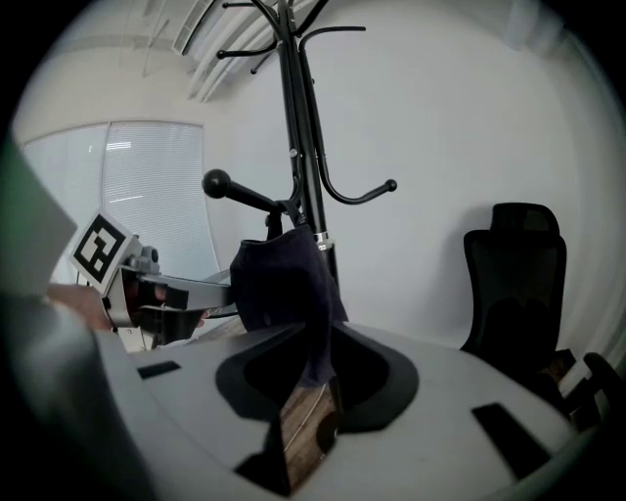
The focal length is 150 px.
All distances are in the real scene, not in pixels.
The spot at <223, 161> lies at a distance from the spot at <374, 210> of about 1.82 metres.
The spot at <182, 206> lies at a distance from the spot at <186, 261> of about 0.58 metres.
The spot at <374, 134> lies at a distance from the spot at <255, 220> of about 1.16 metres.
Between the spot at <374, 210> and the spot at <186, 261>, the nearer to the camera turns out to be the spot at <374, 210>.
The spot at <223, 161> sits 1.47 metres from the camera.
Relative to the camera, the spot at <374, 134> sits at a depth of 0.63 metres.
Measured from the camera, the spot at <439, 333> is 0.64 metres away.
